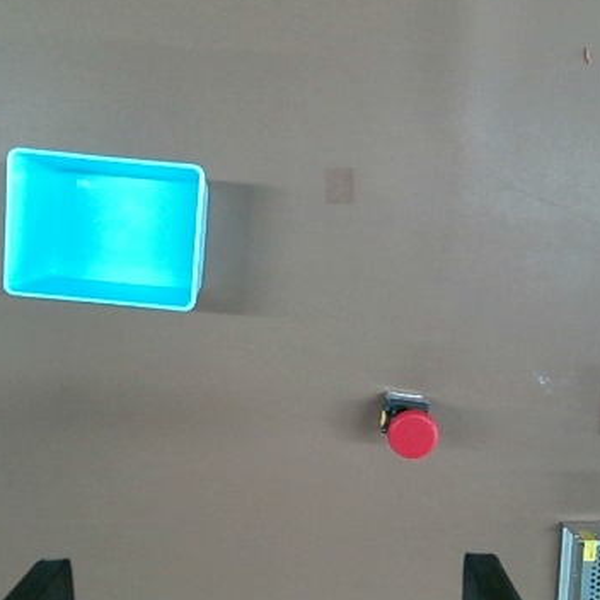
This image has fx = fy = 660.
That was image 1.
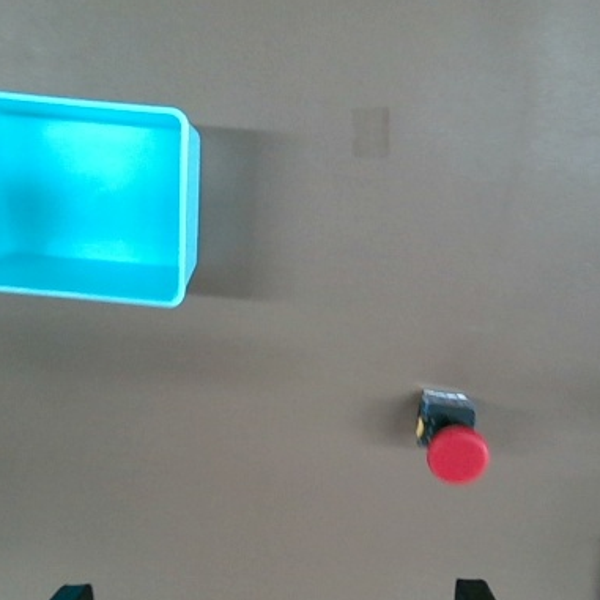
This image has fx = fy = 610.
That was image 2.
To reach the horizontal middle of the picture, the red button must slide left.
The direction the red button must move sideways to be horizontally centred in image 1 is left.
